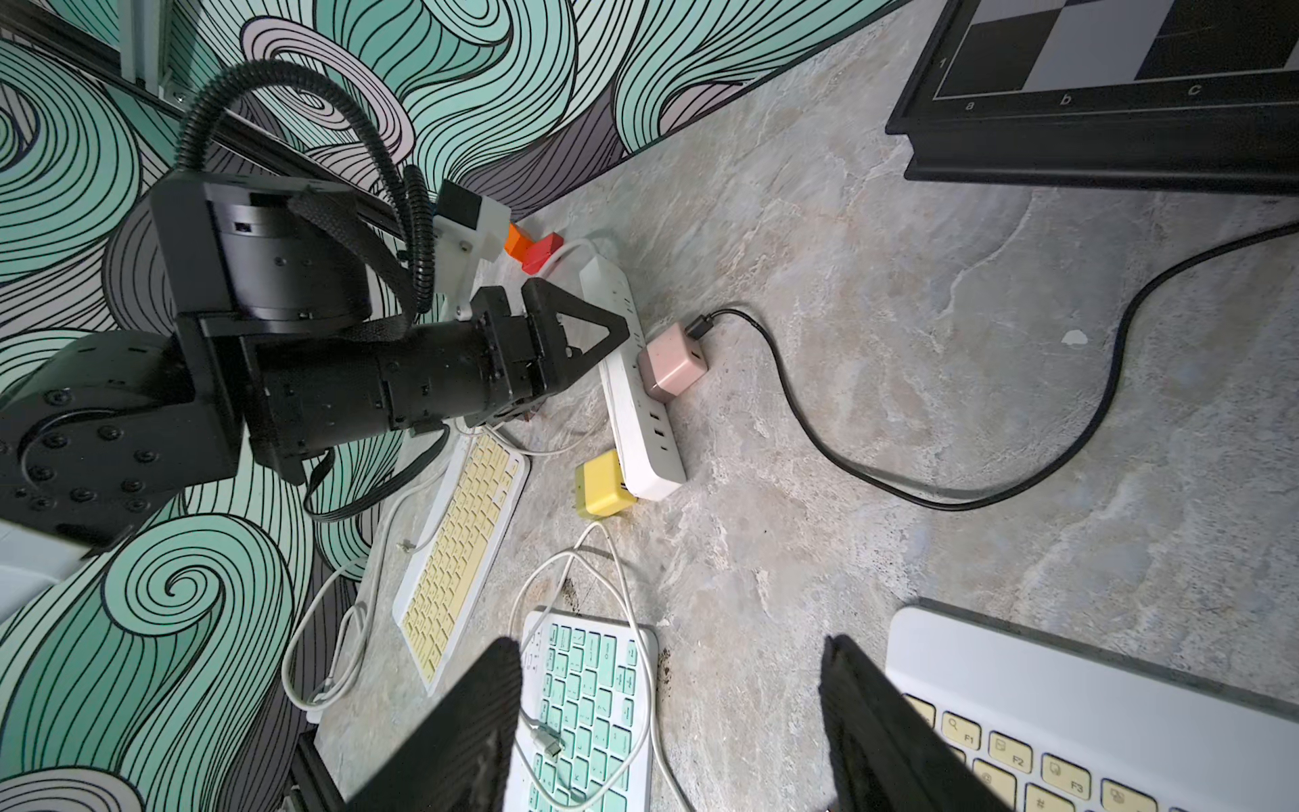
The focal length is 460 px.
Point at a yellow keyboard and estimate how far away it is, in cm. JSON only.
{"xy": [475, 505], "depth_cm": 50.4}
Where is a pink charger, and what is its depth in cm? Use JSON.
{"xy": [674, 365], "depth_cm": 33.9}
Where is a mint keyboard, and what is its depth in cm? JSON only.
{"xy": [584, 678], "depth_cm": 33.9}
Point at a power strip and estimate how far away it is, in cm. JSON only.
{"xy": [638, 415], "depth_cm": 32.8}
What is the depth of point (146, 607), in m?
0.556
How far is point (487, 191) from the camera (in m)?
0.663
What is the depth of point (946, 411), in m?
0.236
